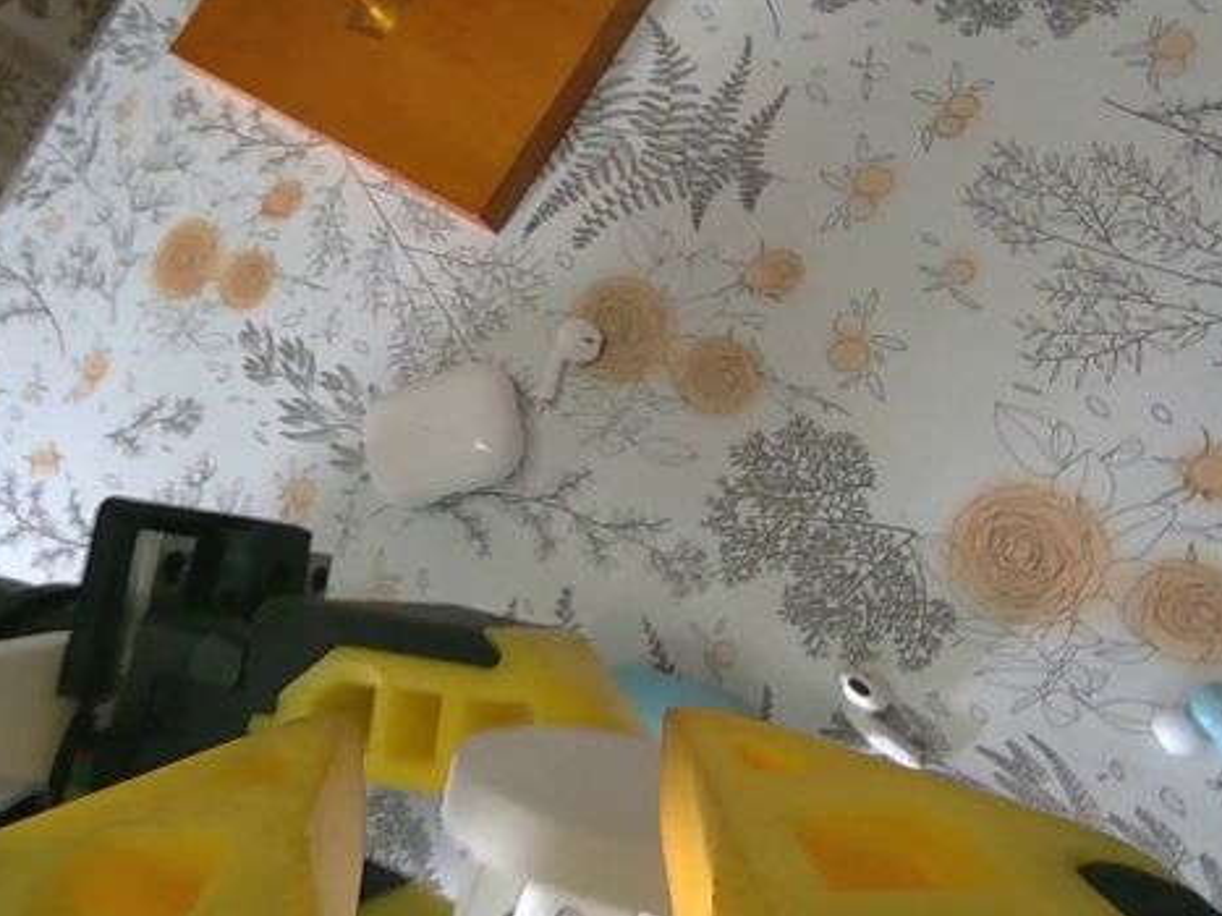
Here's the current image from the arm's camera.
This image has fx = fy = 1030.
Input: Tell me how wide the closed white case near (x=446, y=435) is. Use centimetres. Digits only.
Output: 5.9
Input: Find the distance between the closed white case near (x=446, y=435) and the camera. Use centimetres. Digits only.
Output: 35.9
